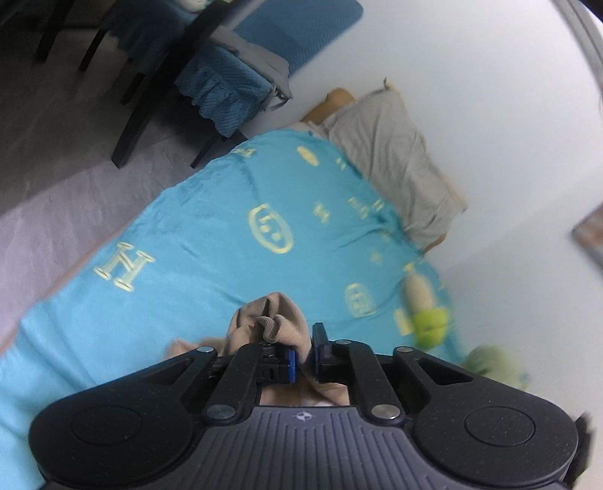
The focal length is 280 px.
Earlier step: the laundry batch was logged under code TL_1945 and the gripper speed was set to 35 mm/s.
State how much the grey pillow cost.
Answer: Can't tell from the photo.
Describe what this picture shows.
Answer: A black two-fingered gripper is over a bed with a patterned blue cover, with a crumpled tan cloth near its fingers, a grey pillow at the far end and a blue chair beside the bed.
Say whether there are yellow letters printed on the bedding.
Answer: Yes, the bedding has yellow letters printed on it.
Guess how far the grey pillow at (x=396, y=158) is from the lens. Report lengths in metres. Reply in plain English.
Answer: That's 0.977 m.
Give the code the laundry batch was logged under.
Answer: TL_1945
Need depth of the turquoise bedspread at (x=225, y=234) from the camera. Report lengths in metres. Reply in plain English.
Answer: It's about 0.318 m away.
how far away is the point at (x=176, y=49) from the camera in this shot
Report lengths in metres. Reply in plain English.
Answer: Around 0.477 m.
